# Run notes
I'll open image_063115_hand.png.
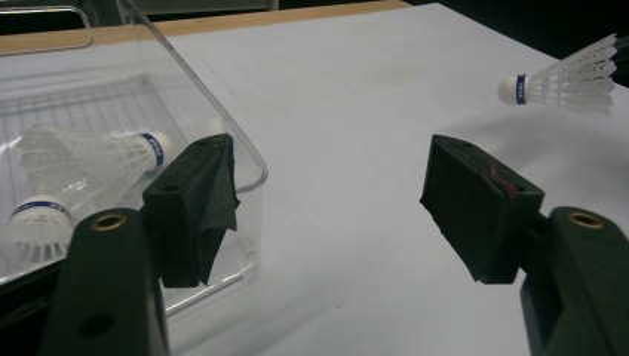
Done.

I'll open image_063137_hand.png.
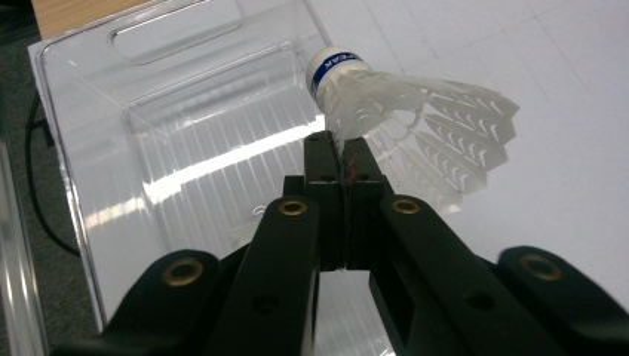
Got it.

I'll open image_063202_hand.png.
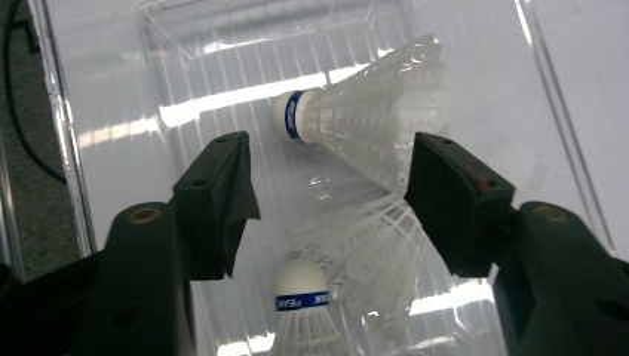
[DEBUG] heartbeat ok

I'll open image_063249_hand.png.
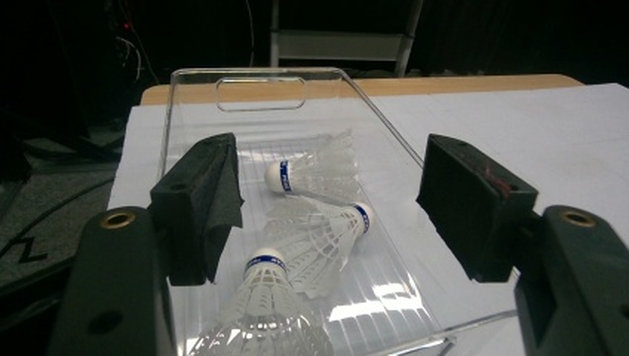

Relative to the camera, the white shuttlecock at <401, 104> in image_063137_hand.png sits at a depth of 10.1 centimeters.
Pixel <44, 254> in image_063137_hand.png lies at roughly 91.0 centimeters from the camera.
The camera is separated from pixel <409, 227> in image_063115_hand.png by 23.6 centimeters.
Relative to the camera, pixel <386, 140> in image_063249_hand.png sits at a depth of 24.5 centimeters.
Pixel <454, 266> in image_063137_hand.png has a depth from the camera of 6.1 centimeters.
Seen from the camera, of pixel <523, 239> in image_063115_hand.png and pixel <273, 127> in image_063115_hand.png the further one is pixel <273, 127> in image_063115_hand.png.
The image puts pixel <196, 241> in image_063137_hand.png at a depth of 23.2 centimeters.
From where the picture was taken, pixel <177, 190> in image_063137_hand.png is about 24.1 centimeters away.
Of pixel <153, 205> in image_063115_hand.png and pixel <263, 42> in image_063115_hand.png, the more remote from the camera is pixel <263, 42> in image_063115_hand.png.
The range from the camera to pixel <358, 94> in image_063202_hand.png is 14.2 centimeters.
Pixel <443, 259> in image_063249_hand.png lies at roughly 24.8 centimeters from the camera.
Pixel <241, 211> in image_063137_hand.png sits 23.6 centimeters from the camera.
